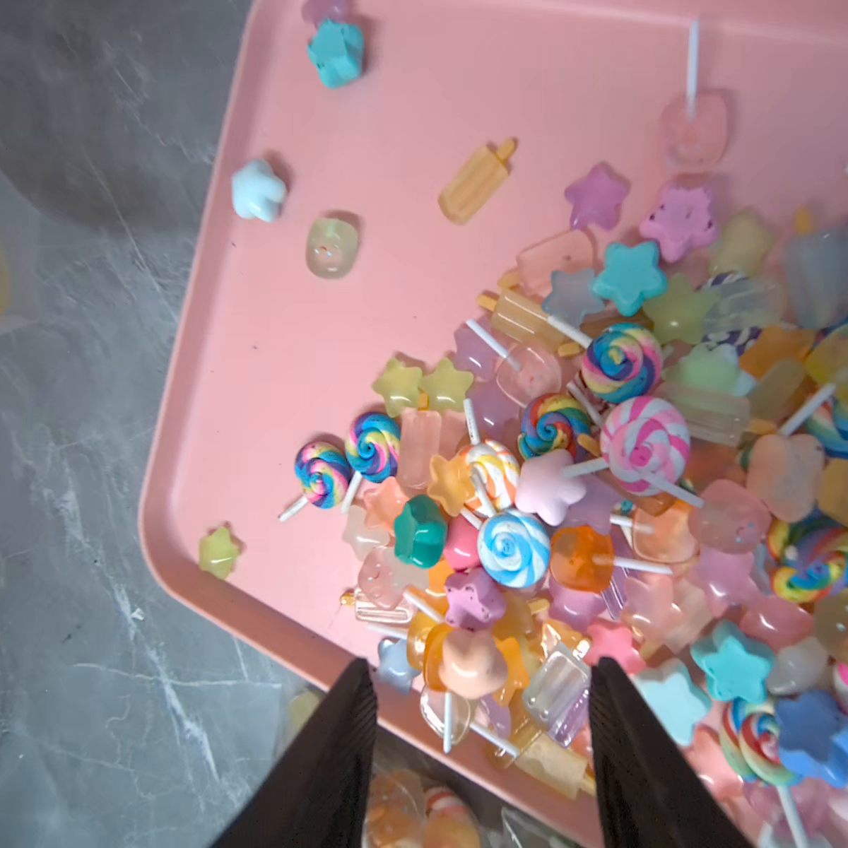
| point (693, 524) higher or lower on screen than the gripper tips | higher |
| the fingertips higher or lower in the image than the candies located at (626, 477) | lower |
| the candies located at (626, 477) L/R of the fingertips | right |
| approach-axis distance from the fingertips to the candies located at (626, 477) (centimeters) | 5.8 |
